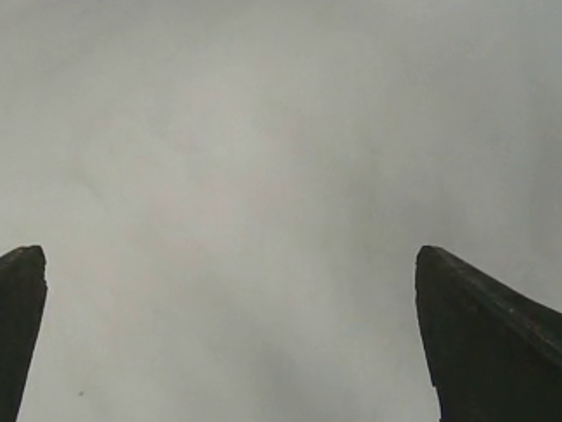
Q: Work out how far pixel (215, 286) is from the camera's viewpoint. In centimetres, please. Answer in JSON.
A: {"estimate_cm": 30.8}
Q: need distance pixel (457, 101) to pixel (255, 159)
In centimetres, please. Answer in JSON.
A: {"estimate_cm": 9.1}
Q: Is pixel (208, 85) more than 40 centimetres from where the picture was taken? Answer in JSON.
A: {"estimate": false}
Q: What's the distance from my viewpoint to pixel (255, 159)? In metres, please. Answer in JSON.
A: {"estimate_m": 0.309}
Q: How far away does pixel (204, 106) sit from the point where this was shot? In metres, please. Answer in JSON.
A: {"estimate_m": 0.322}
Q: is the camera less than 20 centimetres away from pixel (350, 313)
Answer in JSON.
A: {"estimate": false}
